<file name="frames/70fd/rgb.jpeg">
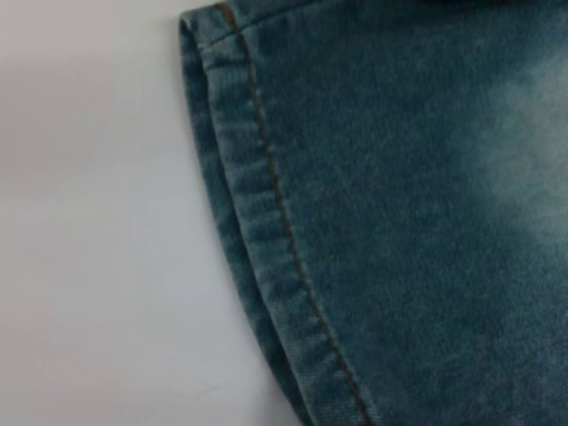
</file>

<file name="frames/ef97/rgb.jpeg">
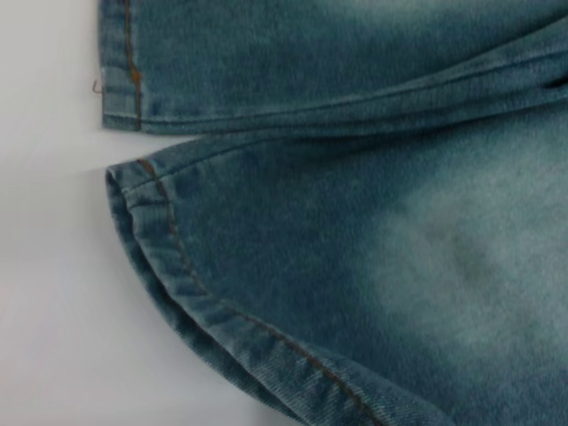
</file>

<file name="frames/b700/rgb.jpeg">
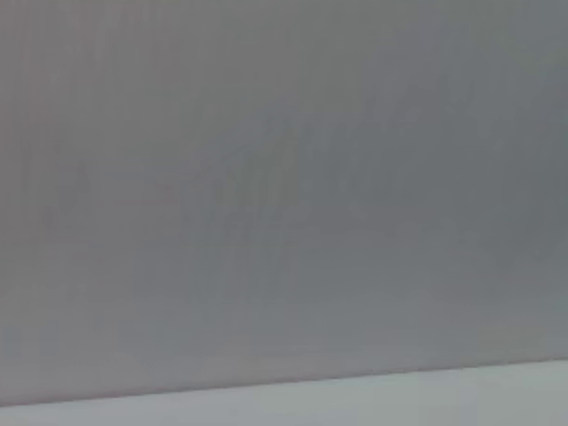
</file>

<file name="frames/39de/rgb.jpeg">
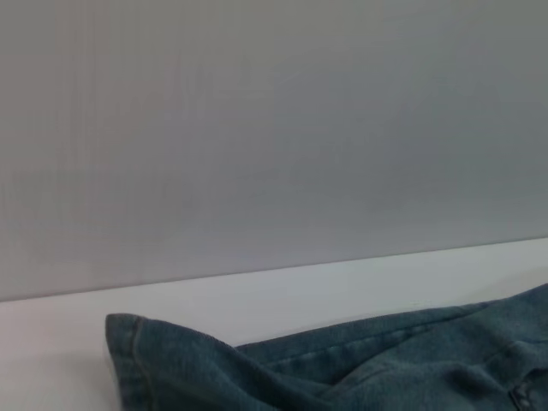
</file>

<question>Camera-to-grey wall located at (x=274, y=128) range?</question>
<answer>11.7 in.</answer>
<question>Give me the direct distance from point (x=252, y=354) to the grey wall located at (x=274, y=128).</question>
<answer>5.3 in.</answer>
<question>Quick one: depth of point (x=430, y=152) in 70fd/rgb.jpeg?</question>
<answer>7.6 in.</answer>
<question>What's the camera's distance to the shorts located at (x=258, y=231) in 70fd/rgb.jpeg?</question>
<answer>7.6 in.</answer>
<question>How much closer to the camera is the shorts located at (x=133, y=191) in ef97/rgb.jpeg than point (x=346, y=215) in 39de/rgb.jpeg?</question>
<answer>5.5 in.</answer>
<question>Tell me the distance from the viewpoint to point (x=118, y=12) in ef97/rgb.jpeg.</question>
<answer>9.8 in.</answer>
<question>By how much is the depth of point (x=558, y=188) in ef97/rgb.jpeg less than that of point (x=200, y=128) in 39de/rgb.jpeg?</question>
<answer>2.1 in.</answer>
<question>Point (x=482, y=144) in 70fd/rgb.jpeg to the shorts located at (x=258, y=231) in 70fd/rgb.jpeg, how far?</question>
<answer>3.4 in.</answer>
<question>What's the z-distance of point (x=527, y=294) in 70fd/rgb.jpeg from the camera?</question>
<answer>7.4 in.</answer>
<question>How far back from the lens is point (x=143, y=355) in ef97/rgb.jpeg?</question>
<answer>8.8 in.</answer>
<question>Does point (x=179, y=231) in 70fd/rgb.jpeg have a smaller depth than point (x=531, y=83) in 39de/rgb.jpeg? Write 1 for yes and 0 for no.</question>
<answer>1</answer>
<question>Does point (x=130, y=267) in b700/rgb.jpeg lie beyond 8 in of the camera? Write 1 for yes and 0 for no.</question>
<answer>1</answer>
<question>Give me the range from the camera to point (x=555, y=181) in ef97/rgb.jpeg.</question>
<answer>8.9 in.</answer>
